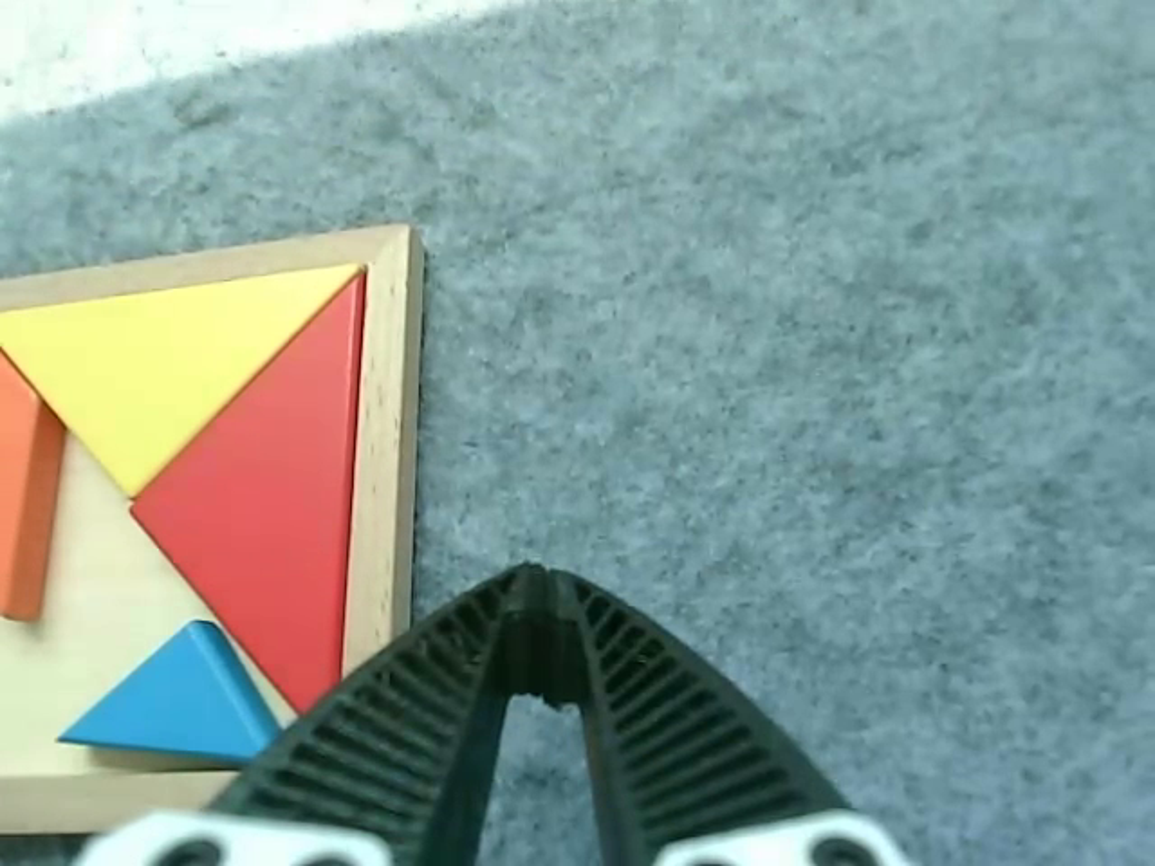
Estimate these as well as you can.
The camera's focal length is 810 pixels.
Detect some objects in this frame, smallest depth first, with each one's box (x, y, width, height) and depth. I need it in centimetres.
1. blue triangle block: [58, 621, 220, 142]; 15.3 cm
2. red triangle block: [132, 276, 233, 437]; 16.3 cm
3. wooden puzzle tray: [0, 226, 422, 608]; 16.9 cm
4. orange block: [0, 352, 65, 269]; 17.9 cm
5. yellow triangle block: [0, 265, 359, 231]; 17.9 cm

